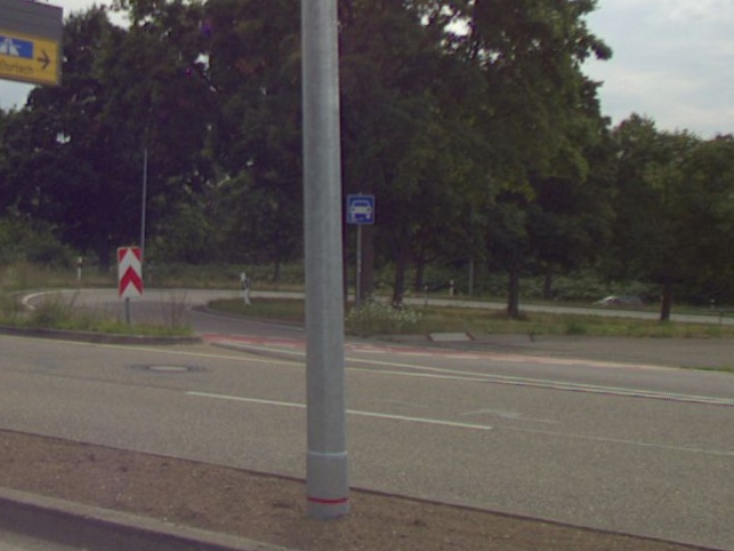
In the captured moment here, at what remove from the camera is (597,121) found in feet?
116

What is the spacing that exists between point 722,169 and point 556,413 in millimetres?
60568

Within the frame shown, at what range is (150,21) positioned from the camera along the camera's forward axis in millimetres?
32993

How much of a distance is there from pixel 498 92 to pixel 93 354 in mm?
20540

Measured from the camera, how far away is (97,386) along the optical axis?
449 inches

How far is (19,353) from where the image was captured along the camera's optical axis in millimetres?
15423

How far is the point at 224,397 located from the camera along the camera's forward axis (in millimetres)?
11199

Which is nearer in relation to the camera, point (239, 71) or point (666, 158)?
point (239, 71)

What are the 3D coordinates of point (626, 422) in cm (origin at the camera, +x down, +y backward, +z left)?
(122, -1077, -214)

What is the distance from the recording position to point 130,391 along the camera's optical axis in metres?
11.4

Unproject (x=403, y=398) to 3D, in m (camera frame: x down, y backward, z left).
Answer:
(1.19, -11.89, -0.31)

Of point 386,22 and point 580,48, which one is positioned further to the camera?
point 580,48

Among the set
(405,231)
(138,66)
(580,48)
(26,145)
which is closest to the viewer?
(580,48)

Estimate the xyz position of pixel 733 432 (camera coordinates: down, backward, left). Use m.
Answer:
(1.20, -10.18, -2.83)

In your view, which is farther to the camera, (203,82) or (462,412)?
(203,82)

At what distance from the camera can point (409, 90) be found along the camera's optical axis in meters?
35.5

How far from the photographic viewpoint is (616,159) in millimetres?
69572

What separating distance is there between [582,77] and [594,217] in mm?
25295

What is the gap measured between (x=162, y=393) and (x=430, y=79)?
25103mm

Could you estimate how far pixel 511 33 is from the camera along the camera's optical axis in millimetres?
30339

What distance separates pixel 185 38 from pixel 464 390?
895 inches

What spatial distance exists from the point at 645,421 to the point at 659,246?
5561 cm

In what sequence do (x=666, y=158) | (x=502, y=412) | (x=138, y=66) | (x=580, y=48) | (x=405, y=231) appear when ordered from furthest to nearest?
1. (x=666, y=158)
2. (x=405, y=231)
3. (x=138, y=66)
4. (x=580, y=48)
5. (x=502, y=412)
